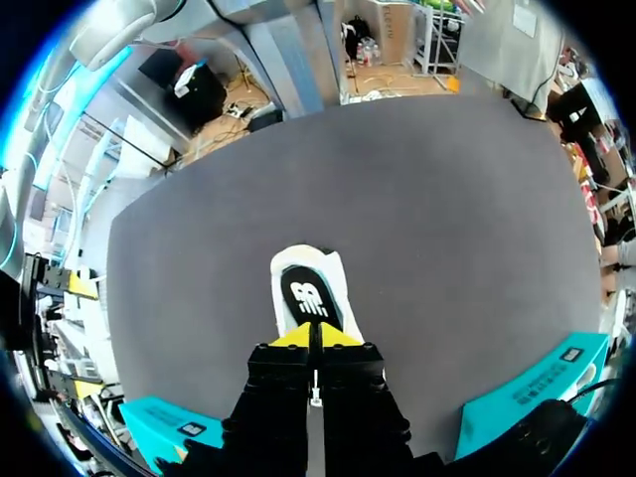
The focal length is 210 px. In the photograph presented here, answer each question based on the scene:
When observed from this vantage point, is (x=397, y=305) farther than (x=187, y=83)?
No

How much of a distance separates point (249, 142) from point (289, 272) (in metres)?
0.349

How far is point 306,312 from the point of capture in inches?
10.29

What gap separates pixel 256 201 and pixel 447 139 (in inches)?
15.92

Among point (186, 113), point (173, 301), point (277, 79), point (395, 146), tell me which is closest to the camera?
point (395, 146)

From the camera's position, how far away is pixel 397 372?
0.265 meters

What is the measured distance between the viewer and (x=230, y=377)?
321mm

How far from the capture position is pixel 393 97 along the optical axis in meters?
0.376

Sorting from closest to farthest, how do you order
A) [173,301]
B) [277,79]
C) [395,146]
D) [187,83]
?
[395,146], [173,301], [277,79], [187,83]

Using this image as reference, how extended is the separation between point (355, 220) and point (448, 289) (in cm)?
19.0

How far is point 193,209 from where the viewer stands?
0.429 meters

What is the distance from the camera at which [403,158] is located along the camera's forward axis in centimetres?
33.8

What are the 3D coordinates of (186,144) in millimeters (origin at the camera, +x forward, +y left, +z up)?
(1541, 1220, 929)

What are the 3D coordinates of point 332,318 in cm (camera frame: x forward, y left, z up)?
(25.8, -2.1, -9.6)

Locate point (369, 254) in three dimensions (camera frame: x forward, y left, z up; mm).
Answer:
(318, -82, -18)

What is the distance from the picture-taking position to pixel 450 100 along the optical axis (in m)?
0.341

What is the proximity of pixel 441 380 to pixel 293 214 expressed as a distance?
0.384m

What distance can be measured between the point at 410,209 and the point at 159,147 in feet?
6.740

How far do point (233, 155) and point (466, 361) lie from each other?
627 mm

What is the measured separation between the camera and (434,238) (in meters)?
0.298

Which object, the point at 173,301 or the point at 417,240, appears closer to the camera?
the point at 417,240

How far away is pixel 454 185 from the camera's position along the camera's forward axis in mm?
305

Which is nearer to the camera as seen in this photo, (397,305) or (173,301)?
(397,305)
